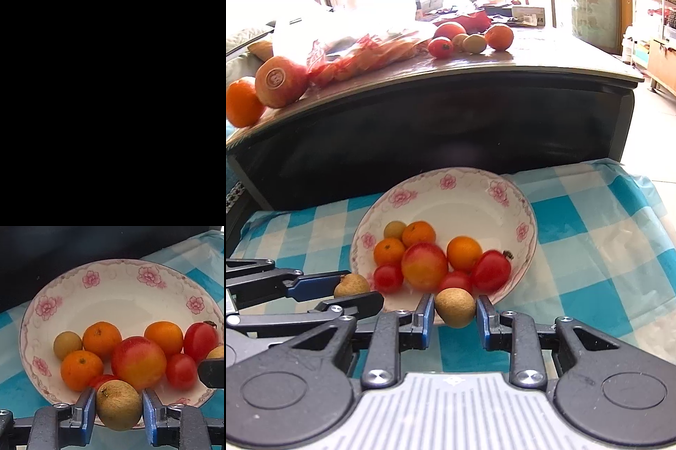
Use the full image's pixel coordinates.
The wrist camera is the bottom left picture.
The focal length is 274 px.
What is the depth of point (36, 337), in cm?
22.9
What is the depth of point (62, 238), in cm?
26.0
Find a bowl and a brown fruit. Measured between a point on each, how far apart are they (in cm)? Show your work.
Bowl: at (121, 288), depth ≈ 28.5 cm
Brown fruit: at (119, 406), depth ≈ 13.7 cm
Offset across the image ≈ 8.3 cm
Depth offset = 28.5 - 13.7 = 14.8 cm
Straight-line distance = √(offset across the image² + depth offset²) = √(8.3² + 14.8²) = 17.0 cm
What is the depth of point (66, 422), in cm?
10.4
